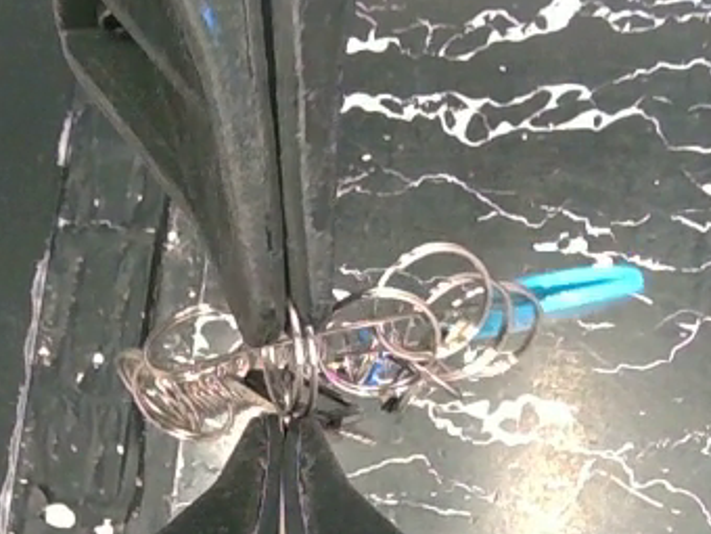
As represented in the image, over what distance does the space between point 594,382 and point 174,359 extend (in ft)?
0.739

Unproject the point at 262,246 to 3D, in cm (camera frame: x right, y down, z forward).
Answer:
(-1.4, -0.3, 12.7)

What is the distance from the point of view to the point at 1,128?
48.1 cm

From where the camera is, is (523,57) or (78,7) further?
(523,57)

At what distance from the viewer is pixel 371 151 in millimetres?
454

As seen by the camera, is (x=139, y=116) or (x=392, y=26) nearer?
(x=139, y=116)

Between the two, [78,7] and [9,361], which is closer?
[78,7]

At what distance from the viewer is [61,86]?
481mm

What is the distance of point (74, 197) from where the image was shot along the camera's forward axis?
47.1 cm

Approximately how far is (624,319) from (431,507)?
13.7 centimetres

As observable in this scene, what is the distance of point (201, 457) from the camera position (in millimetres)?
438

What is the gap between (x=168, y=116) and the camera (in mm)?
155

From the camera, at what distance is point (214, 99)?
121mm

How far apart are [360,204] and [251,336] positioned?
32.0 centimetres

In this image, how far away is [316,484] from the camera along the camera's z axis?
4.12 inches

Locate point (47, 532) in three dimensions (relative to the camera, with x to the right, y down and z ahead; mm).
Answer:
(-174, 150, 442)

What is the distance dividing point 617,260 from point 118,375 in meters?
0.277

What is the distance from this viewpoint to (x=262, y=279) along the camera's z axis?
12.7 cm

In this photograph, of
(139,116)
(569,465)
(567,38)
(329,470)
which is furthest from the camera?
(567,38)

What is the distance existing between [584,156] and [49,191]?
30.0 centimetres

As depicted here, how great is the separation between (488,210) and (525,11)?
11.0 centimetres

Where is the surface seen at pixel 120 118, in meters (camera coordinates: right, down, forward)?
(-0.045, -0.028, 0.155)

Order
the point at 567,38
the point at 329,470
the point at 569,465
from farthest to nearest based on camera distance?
the point at 567,38
the point at 569,465
the point at 329,470
